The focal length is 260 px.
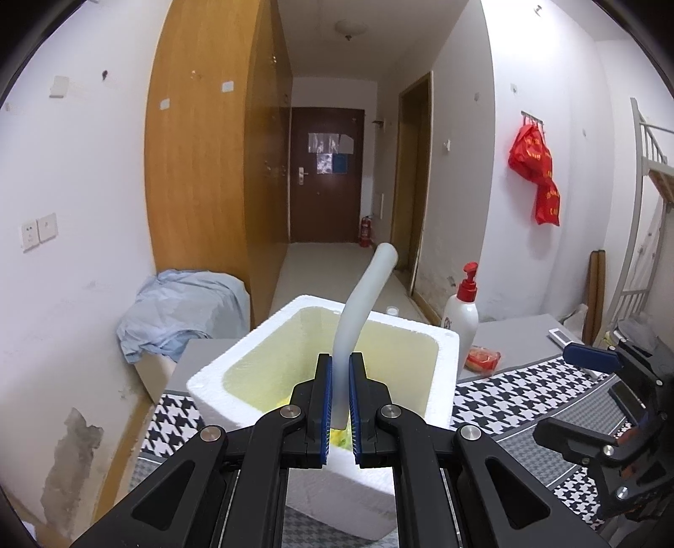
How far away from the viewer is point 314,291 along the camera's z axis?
7.878 ft

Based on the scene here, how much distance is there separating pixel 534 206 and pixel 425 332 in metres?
1.55

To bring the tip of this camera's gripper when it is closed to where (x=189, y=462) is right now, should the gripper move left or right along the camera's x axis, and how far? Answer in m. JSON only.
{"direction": "left", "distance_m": 0.042}

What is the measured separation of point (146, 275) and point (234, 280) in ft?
1.75

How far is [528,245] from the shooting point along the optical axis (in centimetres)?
128.7

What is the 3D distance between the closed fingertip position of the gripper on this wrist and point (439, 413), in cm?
8.2

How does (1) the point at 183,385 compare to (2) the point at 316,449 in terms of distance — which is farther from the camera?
(1) the point at 183,385

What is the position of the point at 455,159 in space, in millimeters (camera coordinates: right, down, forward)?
(772, -886, 1432)

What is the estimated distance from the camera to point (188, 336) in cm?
87.9

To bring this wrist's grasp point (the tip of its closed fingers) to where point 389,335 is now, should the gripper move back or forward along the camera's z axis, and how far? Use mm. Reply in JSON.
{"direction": "forward", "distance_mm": 122}

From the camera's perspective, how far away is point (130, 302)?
97.8 centimetres

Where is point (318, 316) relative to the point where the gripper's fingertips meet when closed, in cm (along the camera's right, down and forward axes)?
(-2.2, -0.9, 15.0)

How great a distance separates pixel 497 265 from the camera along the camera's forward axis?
1.33m

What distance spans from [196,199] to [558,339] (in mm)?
1523

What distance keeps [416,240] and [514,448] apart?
7.301ft

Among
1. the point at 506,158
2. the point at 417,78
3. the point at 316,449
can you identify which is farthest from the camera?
the point at 417,78

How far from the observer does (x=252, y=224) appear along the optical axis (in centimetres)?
137.5

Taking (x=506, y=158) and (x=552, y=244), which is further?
(x=552, y=244)

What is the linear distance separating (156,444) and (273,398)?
204mm

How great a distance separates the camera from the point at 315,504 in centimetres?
15.5

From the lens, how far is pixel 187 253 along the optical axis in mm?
1226

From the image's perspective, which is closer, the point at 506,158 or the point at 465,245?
the point at 506,158

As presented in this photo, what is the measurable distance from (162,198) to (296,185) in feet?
8.60

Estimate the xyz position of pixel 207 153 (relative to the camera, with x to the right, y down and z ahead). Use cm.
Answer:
(-64.5, -68.2, 101.4)

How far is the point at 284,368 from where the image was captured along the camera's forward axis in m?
0.26

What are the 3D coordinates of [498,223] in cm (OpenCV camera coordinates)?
(89.0, -38.6, 121.5)

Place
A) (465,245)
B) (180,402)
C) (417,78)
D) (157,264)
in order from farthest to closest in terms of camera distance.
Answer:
(417,78) > (465,245) > (157,264) > (180,402)
